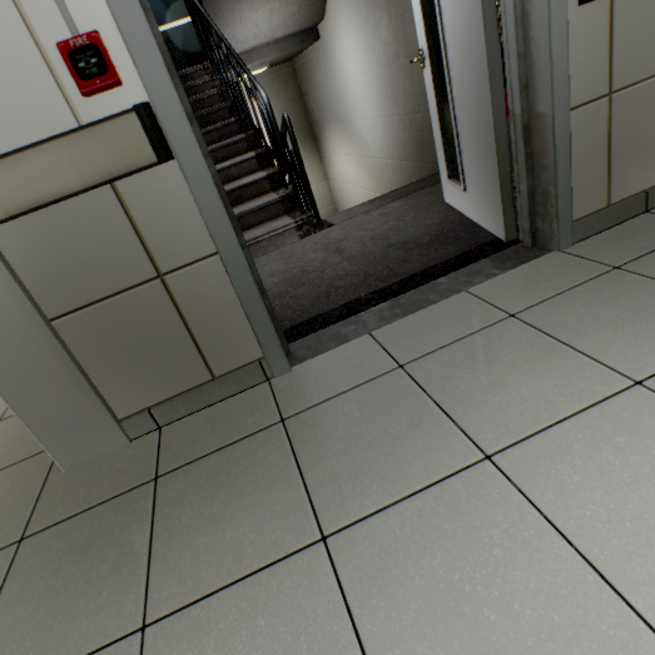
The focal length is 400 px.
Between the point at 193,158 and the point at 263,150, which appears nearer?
the point at 193,158

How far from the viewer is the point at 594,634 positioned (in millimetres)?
816

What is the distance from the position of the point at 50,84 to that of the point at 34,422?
3.96 feet

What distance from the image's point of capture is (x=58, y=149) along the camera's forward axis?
44.8 inches

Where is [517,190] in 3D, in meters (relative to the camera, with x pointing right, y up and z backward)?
(0.94, 0.69, -2.03)

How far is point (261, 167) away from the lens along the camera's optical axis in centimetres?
381

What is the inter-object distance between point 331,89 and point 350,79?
763mm

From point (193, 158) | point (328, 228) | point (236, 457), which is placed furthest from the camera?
point (328, 228)

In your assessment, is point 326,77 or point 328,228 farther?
point 326,77

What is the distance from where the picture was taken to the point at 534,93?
5.55 feet

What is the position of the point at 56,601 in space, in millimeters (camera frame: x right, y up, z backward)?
(-784, -788, -1151)

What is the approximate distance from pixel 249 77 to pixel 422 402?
2869 mm

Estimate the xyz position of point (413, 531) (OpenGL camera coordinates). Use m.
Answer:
(0.21, -0.51, -1.06)

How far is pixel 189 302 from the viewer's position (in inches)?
60.0

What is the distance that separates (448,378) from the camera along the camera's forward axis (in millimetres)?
1470

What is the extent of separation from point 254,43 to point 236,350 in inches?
188

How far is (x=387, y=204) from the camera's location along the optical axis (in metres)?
3.41

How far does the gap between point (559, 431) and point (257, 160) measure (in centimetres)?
348

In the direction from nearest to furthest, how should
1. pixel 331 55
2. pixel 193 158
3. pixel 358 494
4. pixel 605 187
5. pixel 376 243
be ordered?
pixel 358 494
pixel 193 158
pixel 605 187
pixel 376 243
pixel 331 55

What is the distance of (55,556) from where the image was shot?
128 centimetres

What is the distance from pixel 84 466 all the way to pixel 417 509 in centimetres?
135

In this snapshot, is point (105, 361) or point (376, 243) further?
point (376, 243)

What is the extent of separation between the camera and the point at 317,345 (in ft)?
6.21
